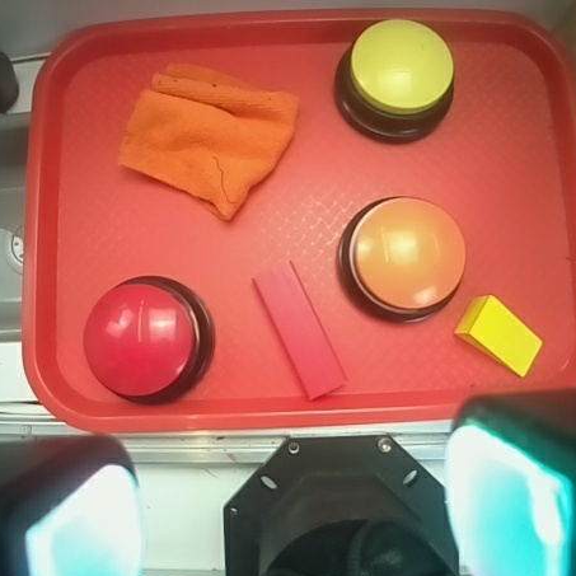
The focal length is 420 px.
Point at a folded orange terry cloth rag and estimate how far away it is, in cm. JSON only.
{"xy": [209, 149], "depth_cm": 30.4}
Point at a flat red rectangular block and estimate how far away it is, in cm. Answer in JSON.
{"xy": [298, 332], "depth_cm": 28.8}
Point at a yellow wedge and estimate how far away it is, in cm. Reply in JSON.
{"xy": [501, 335], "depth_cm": 28.2}
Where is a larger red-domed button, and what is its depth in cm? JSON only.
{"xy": [144, 337], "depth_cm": 25.8}
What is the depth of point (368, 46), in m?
0.281
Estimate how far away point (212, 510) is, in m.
0.289
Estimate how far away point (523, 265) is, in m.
0.295
